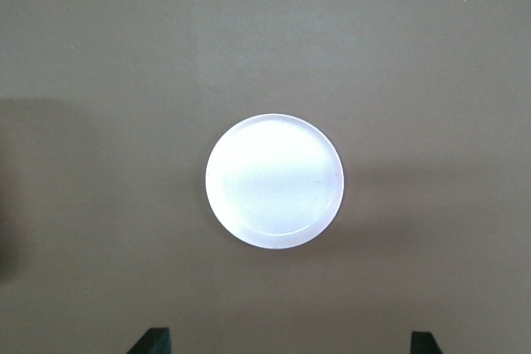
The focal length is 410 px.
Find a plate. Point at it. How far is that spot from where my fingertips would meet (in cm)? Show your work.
Where the fingertips would meet: at (294, 340), depth ≈ 16.4 cm
Plate: at (275, 177), depth ≈ 56.2 cm
Ahead = object depth - fingertip depth = 56.2 - 16.4 = 39.8 cm
Right of the fingertips ≈ -5.3 cm
Down from the fingertips ≈ -8.0 cm
Straight-line distance = √(ahead² + right² + down²) = √(39.8² + (-5.3)² + (-8.0)²) = 40.9 cm
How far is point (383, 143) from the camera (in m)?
0.559
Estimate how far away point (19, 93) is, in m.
0.532
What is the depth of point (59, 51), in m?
0.522
